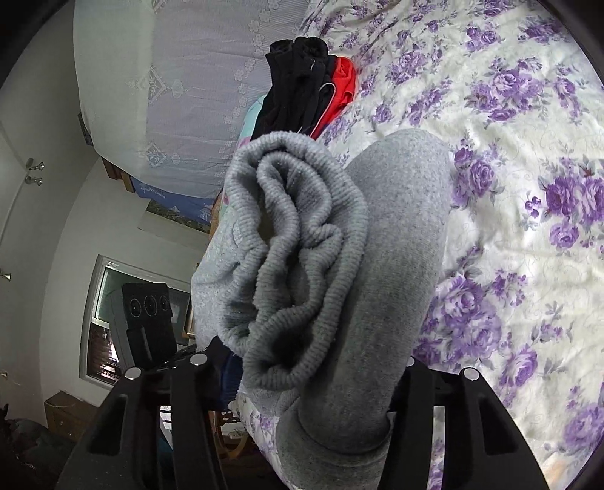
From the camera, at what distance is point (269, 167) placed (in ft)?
0.256

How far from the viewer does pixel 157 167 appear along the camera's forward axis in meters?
1.073

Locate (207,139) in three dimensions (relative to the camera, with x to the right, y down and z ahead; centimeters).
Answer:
(-44.9, -54.6, 92.5)

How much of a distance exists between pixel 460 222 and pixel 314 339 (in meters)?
0.112

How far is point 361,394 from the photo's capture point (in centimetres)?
6.1

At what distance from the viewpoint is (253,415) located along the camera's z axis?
30.2 cm

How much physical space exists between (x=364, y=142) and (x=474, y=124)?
14.5cm

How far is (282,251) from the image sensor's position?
75mm

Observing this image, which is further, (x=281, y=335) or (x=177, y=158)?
(x=177, y=158)

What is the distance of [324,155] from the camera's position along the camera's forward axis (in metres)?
0.078

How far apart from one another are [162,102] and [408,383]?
1.132 m

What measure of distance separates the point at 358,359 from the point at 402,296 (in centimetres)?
2.4

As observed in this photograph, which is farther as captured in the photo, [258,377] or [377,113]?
[377,113]

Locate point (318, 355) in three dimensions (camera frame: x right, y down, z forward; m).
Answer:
(0.005, 0.031, 0.067)

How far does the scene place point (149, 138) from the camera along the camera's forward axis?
0.874 metres

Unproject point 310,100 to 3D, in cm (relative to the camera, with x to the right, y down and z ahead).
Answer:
(1.2, -25.3, 31.8)

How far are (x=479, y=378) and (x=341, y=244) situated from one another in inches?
2.94

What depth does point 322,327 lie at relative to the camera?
0.069 metres

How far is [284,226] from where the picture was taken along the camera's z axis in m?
0.077

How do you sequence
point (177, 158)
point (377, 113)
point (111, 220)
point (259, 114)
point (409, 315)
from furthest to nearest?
1. point (111, 220)
2. point (177, 158)
3. point (259, 114)
4. point (377, 113)
5. point (409, 315)

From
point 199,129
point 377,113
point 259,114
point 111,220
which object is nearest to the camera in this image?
point 377,113

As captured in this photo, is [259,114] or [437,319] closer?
[437,319]
